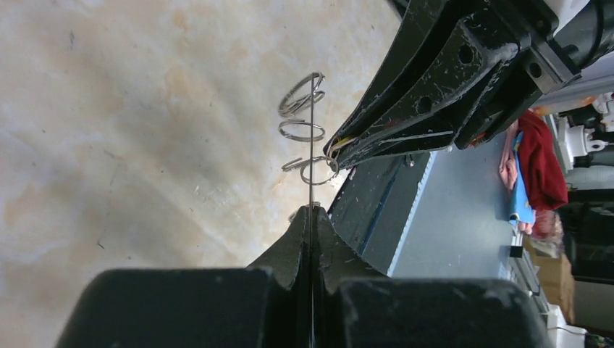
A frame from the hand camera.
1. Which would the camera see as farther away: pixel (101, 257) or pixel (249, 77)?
Pixel (249, 77)
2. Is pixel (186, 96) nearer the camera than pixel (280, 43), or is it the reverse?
Pixel (186, 96)
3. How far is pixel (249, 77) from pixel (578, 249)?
5.277m
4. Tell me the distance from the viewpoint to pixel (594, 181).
3.859m
